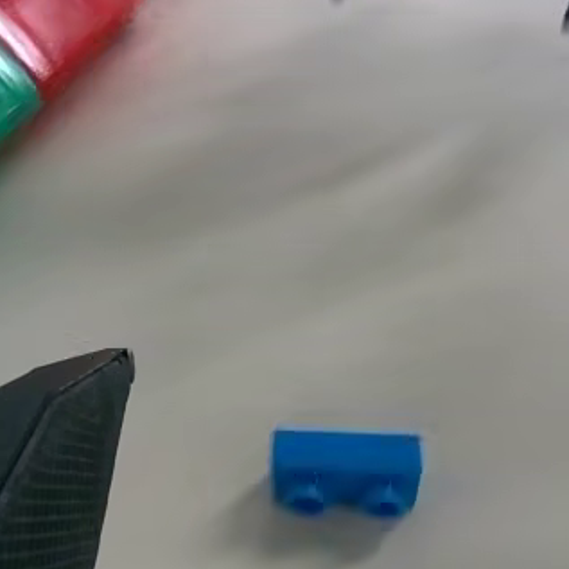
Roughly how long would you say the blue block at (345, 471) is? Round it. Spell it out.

three centimetres

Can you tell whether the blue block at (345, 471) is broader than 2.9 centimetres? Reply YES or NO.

NO

